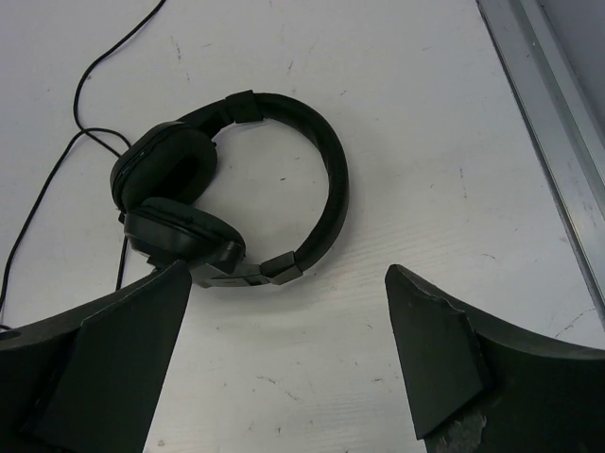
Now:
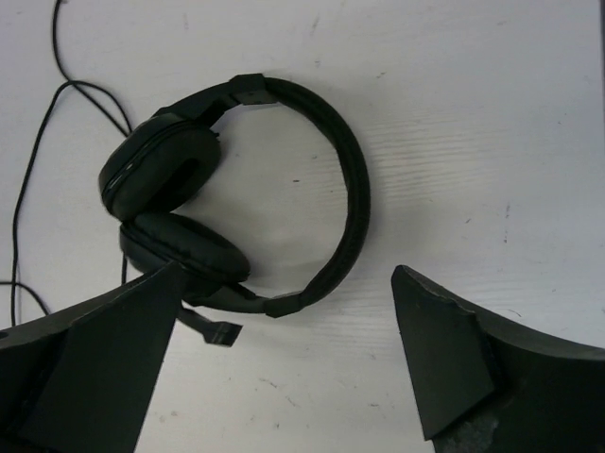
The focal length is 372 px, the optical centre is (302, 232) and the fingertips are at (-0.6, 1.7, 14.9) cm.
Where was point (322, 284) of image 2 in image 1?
[314, 242]
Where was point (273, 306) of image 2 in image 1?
[269, 266]
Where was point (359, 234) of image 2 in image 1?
[342, 189]
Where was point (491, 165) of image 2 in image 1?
[440, 140]
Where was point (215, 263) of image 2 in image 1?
[214, 227]
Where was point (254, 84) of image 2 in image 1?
[246, 98]
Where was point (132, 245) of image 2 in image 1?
[138, 221]
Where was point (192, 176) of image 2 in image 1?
[192, 178]
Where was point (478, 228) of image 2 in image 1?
[441, 190]
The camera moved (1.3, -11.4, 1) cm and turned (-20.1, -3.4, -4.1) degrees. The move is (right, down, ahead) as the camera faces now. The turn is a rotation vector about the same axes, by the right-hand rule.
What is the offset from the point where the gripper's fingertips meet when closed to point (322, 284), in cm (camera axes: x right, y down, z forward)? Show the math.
Same point in image 1: (314, 242)
Lens distortion: small
With the camera's turn undone = (314, 242) rotated by (20.1, 3.4, 4.1) degrees = (342, 109)
Shift in y = 109 − 284 = -175 px
Pixels from centre = 109 − 232 = -123 px
Depth = (focal length × move down − pixels from centre × move ahead) ÷ shift = (372 × (-11.4) − (-123) × 1) ÷ (-175) = (-4240.8 − (-123)) ÷ (-175) = -4117.8 ÷ (-175) = 23.5 cm
Right of the camera = (x − centre x) × depth ÷ focal length = (322 − 302) × 23.5 ÷ 372 = 1.3 cm
Down from the camera = (y − centre y) × depth ÷ focal length = (284 − 232) × 23.5 ÷ 372 = 3.3 cm
From the fingertips = (right, down, depth) − fingertips = (1.3, 3.3, 23.5) − (-0.6, 1.7, 14.9) = (1.9, 1.6, 8.6) cm
Is that point where the fingertips would close? no
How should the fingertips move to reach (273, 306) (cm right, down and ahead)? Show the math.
Same point in image 1: (269, 266)
Lens distortion: small
With the camera's turn undone = (269, 266) rotated by (20.1, 3.4, 4.1) degrees = (293, 132)
Shift in y = 132 − 306 = -174 px
Pixels from centre = 132 − 232 = -100 px
Depth = (focal length × move down − pixels from centre × move ahead) ÷ shift = (372 × (-11.4) − (-100) × 1) ÷ (-174) = (-4240.8 − (-100)) ÷ (-174) = -4140.8 ÷ (-174) = 23.8 cm
Right of the camera = (x − centre x) × depth ÷ focal length = (273 − 302) × 23.8 ÷ 372 = -1.9 cm
Down from the camera = (y − centre y) × depth ÷ focal length = (306 − 232) × 23.8 ÷ 372 = 4.7 cm
From the fingertips = (right, down, depth) − fingertips = (-1.9, 4.7, 23.8) − (-0.6, 1.7, 14.9) = (-1.3, 3.0, 8.9) cm
Is that point where the fingertips would close? no
